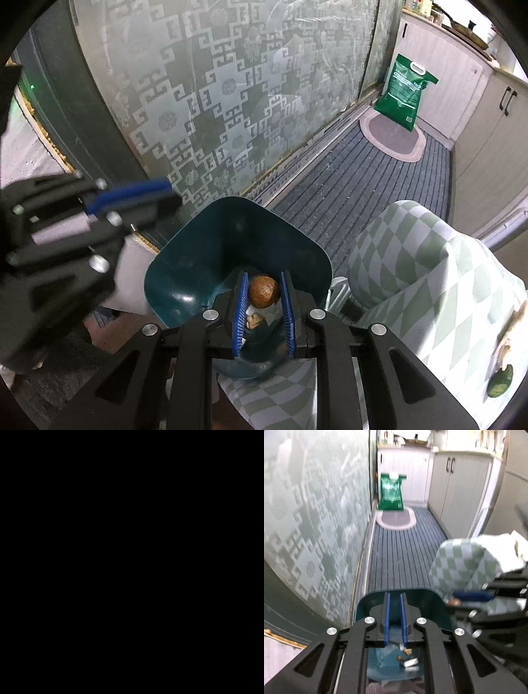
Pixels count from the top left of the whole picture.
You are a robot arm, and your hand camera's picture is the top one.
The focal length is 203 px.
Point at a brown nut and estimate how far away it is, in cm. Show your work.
Pixel: (263, 292)
Edges: (264, 274), (264, 309)
Size in the image = 309 - 274 = 35 px
Physical size ~ 2.1 cm
Depth = focal length * physical size / size in the image = 203 * 2.1 / 35 = 12.2 cm
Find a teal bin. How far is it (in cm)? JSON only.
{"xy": [198, 251], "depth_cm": 35.7}
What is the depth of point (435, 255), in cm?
10.3
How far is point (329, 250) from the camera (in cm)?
56.9
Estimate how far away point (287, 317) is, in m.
0.084
